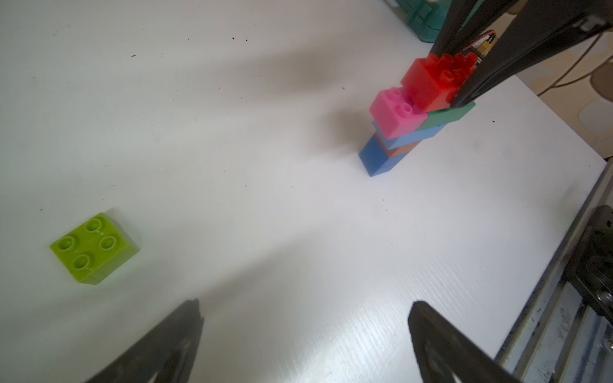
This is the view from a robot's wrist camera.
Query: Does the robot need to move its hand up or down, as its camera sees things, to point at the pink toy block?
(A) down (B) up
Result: B
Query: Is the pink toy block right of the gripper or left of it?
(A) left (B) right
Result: B
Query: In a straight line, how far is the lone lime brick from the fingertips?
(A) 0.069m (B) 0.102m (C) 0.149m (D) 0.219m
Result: C
